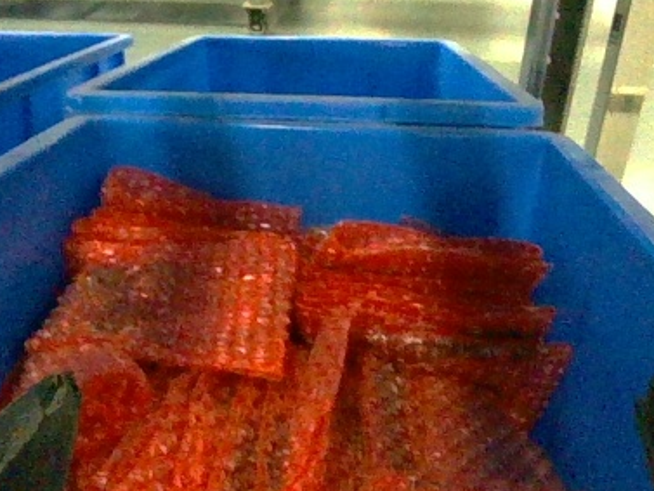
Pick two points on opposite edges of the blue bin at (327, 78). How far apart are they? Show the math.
True size ≈ 34.8 cm
Edges: (116, 72), (514, 85)
Size in the image = √((514 − 116)² + (85 − 72)²) = 398 px
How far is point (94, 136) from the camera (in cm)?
50.7
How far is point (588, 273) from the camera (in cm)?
36.9
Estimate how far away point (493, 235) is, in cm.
51.1
